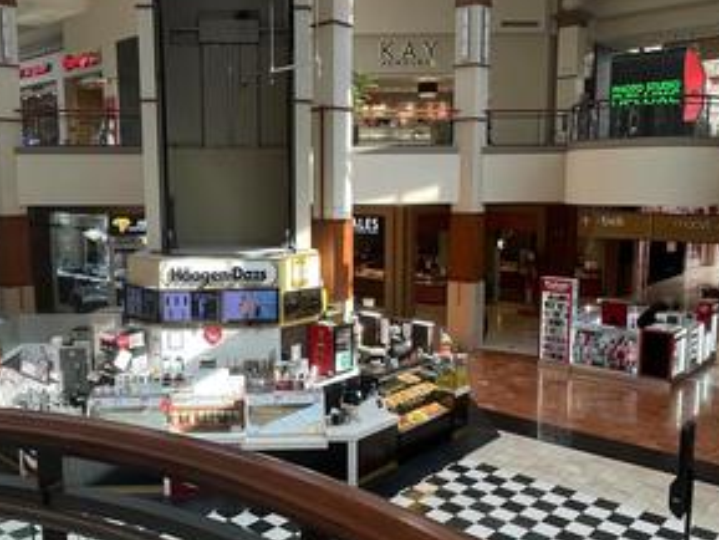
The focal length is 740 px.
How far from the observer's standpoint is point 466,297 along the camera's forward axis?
1446cm

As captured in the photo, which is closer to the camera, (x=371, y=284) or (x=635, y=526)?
(x=635, y=526)

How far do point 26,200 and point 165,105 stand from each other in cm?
389

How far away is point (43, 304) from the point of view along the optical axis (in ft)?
62.4

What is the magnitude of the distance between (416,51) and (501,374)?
8.58 meters

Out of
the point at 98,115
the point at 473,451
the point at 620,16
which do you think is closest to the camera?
the point at 473,451

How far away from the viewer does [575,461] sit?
28.8 feet

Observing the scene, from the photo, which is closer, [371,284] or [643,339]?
[643,339]

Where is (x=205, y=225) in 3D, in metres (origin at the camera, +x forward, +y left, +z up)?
(12.45, 2.67, 0.76)

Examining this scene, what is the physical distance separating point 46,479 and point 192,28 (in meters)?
11.8

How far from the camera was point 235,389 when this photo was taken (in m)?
8.13

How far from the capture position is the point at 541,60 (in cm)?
1762

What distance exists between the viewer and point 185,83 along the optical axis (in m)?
12.2

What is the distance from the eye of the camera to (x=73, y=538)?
1.58 m

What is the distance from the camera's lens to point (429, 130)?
15009 mm

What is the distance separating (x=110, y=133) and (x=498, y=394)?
29.7 feet

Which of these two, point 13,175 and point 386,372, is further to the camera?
point 13,175

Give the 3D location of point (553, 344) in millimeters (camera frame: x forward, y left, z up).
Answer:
(12875, -3257, -1279)

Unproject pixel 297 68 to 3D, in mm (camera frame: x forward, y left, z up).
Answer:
(11660, 1026, 3177)

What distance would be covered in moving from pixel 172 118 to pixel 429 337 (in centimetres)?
560

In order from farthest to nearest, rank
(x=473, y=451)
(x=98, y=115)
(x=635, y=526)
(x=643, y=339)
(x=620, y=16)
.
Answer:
(x=620, y=16) > (x=98, y=115) > (x=643, y=339) > (x=473, y=451) > (x=635, y=526)

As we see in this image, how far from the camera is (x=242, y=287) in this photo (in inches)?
427

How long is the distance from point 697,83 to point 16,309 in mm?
12916
